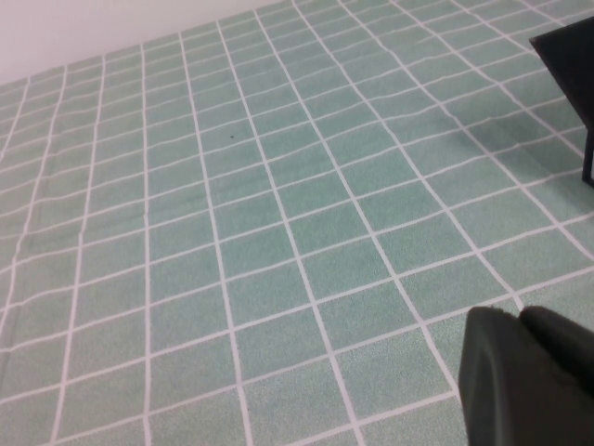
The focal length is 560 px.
Input: Need depth of the spot at pixel (553, 178) from the camera.
A. 13 in
B. 6 in
Output: A
Input: Please determine how far apart the spot at pixel (553, 178) and the spot at pixel (403, 197) are.
A. 3 in
B. 6 in
Output: A
Input: Estimate how far the spot at pixel (527, 161) lies from the spot at pixel (72, 242) in the physical scene.
A. 41 in
B. 18 in
C. 28 in
D. 12 in
Output: D
Input: How much distance separates the camera from the spot at pixel (527, 161)?
A. 9 in
B. 14 in
Output: B
Input: So which is further, the spot at pixel (142, 291) or the spot at pixel (72, 242)?
A. the spot at pixel (72, 242)
B. the spot at pixel (142, 291)
Output: A
Input: does the spot at pixel (588, 70) sit closer to the lens than the spot at pixel (71, 130) does
A. No
B. Yes
Output: B
Input: What's the range from the camera to the spot at pixel (403, 197)?
A. 56 in
B. 28 in
C. 14 in
D. 113 in
Output: C
Input: How far off is the spot at pixel (142, 291) from the spot at pixel (588, 70)?
A. 11 in
B. 26 in
C. 17 in
Output: A
